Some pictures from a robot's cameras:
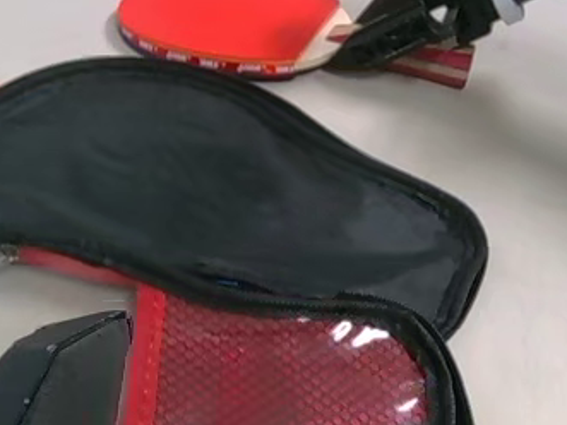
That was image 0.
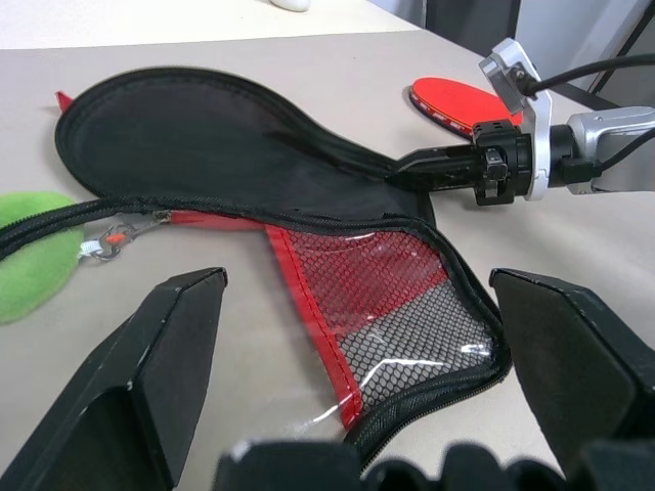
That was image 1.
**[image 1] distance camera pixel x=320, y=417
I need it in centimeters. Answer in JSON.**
{"result_cm": 18.2}

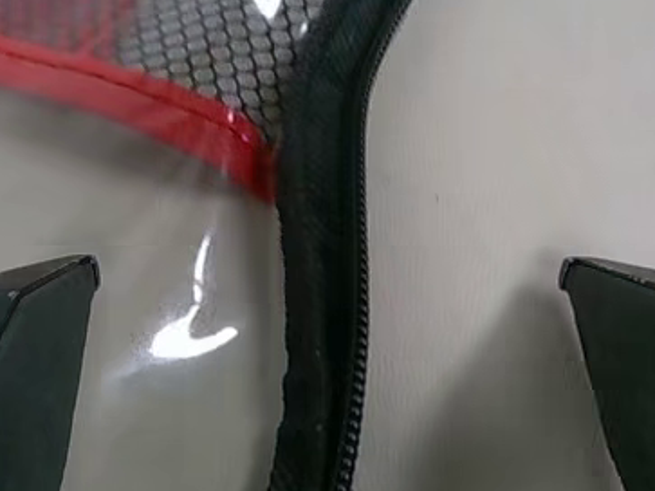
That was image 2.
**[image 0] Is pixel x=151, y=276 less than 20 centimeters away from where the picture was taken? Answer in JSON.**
{"result": false}

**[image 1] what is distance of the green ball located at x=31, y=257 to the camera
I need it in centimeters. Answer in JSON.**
{"result_cm": 19.3}

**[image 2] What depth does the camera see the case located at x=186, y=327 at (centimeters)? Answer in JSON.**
{"result_cm": 11.2}

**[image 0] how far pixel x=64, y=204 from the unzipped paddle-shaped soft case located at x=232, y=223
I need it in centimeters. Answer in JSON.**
{"result_cm": 8.0}

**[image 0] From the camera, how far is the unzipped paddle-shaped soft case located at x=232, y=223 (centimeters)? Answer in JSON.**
{"result_cm": 32.7}

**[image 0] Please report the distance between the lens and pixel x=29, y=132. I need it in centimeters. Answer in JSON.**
{"result_cm": 37.4}

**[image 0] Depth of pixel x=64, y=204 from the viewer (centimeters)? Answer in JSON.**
{"result_cm": 32.5}

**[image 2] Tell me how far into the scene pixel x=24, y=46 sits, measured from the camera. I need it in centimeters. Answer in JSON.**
{"result_cm": 11.9}

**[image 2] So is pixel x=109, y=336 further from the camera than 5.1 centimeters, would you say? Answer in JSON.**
{"result": true}

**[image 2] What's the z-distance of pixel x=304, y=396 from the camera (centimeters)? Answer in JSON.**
{"result_cm": 10.2}

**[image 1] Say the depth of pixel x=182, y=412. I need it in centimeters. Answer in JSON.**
{"result_cm": 7.3}

